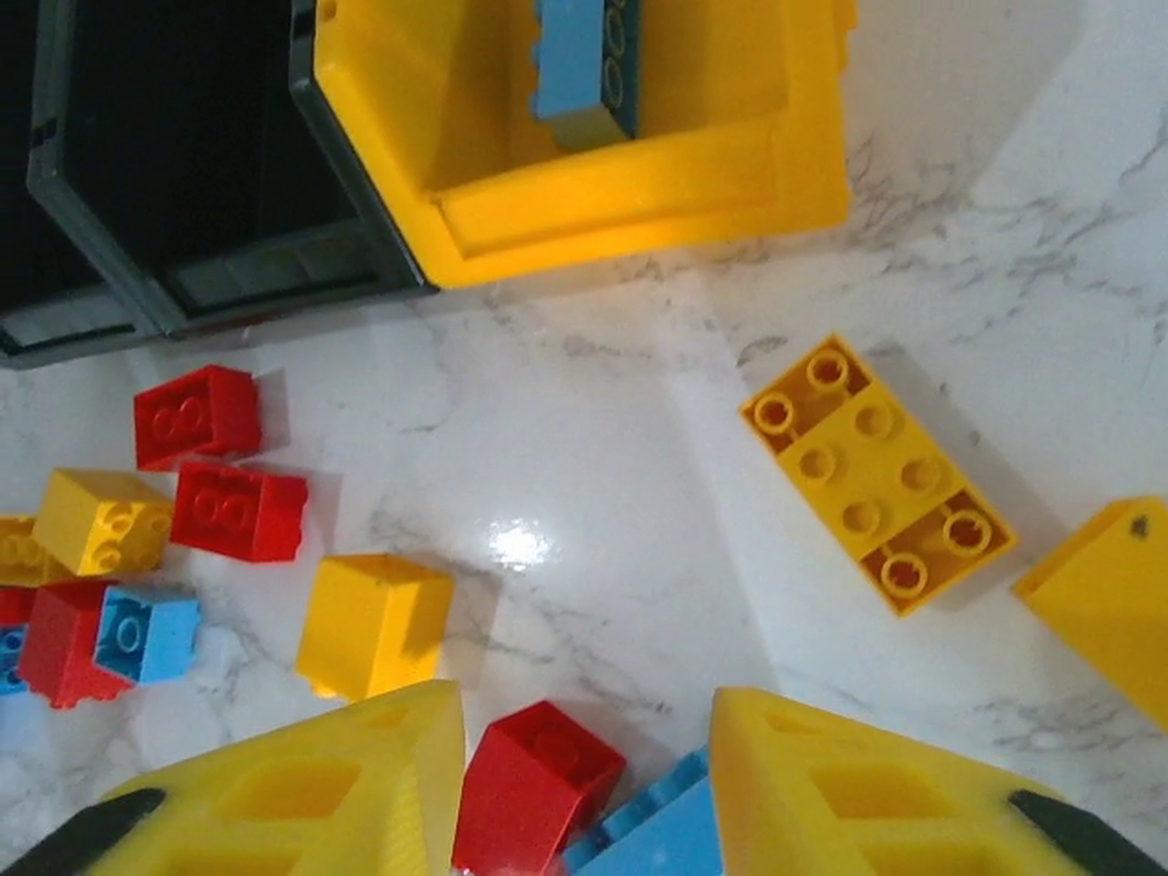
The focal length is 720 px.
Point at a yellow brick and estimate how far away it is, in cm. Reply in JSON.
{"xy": [103, 524], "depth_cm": 28.2}
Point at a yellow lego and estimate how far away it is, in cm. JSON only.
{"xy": [902, 510], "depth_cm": 16.5}
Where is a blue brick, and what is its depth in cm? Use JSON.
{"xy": [148, 628], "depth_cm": 27.5}
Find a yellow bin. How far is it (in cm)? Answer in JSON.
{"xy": [427, 81], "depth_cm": 20.7}
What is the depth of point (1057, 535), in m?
0.168
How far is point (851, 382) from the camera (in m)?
0.181
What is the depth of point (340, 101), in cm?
18.3
